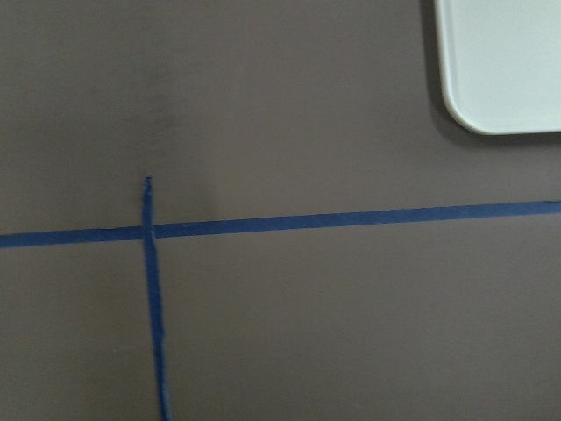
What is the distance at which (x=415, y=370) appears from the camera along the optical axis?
303 mm

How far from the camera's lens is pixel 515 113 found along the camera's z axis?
30.4 centimetres

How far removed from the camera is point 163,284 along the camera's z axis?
0.296m

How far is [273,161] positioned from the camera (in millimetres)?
299

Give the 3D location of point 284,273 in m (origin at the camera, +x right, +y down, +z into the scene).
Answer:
(0.003, 0.044, 0.300)

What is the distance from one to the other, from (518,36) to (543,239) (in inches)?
6.04

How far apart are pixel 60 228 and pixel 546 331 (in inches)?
14.48

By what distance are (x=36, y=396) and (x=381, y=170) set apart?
0.299 metres

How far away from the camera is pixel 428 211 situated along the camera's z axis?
0.304 metres

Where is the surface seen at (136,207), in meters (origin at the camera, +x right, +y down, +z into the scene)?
(-0.105, -0.004, 0.295)

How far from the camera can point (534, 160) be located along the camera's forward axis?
1.007 feet

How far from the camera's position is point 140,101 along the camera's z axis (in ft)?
0.970

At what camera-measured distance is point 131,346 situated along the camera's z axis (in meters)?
0.295

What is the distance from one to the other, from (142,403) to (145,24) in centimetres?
27.5

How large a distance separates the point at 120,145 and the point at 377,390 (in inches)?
10.26

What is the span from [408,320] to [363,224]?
7.9cm

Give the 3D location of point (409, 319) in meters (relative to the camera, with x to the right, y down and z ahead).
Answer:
(0.096, 0.079, 0.303)

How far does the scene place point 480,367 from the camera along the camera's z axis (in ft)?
1.001
